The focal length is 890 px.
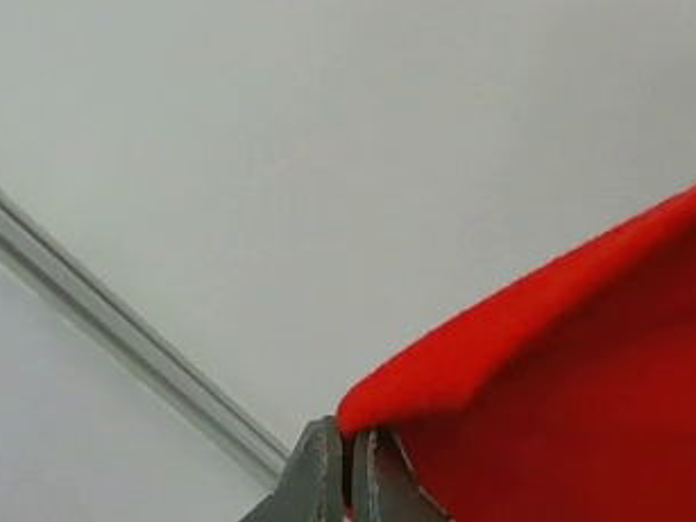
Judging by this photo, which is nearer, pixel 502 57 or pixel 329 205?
pixel 502 57

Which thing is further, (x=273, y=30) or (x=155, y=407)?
(x=155, y=407)

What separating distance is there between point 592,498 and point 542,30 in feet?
1.817

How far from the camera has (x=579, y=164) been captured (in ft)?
2.301

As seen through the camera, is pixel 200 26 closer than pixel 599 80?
Yes

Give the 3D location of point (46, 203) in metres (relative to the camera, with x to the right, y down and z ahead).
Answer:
(-0.226, -0.042, 0.673)

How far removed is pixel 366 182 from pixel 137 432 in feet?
0.872

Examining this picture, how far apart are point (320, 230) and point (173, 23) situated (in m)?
0.194

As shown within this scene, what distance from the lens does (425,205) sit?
0.708 m

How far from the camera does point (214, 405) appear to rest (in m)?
0.781

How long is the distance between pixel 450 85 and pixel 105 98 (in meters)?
0.245

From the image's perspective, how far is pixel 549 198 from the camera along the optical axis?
2.350 feet

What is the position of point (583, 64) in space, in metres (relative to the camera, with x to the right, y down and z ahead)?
(0.172, -0.142, 0.656)

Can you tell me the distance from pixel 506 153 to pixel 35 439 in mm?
401

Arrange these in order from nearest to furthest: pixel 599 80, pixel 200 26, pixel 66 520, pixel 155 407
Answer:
pixel 66 520 < pixel 200 26 < pixel 599 80 < pixel 155 407

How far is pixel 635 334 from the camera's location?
0.431 ft

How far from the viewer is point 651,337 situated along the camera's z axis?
0.132 meters

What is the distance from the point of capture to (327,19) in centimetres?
62.0

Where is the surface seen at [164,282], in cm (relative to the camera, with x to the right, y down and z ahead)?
(-14.8, 1.8, 72.3)

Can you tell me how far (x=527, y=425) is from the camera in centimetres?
12.9

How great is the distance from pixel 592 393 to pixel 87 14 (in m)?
0.545

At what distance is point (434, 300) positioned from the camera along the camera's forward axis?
0.761m

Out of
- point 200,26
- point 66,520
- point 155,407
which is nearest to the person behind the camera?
point 66,520
